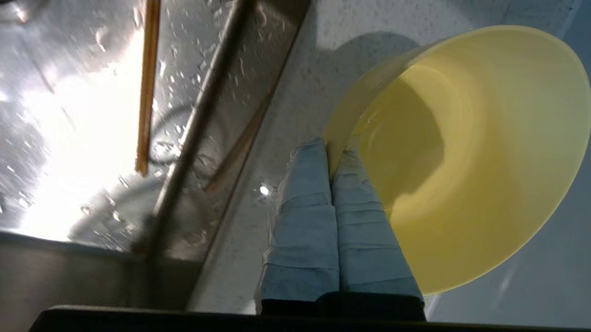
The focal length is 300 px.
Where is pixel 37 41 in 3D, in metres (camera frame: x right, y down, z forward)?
(-0.272, -0.131, 0.310)

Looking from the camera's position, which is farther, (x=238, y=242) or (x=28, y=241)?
(x=28, y=241)

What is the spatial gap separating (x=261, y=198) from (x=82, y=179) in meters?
0.267

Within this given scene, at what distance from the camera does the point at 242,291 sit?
9.01 inches

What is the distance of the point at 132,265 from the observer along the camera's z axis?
39.5cm

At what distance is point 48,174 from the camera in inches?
13.42

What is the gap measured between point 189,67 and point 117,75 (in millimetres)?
81

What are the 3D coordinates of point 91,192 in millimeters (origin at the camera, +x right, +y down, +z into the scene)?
(-251, 31, 362)

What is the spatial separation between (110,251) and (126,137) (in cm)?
15.8

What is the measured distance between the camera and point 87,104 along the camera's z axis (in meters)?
0.337

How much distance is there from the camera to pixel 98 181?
36.1 centimetres

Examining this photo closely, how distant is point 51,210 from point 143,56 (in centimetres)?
21.5

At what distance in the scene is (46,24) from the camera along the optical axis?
30.9 centimetres

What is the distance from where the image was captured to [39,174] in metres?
0.338

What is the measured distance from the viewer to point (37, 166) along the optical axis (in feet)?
1.097

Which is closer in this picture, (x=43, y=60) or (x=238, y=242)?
(x=238, y=242)
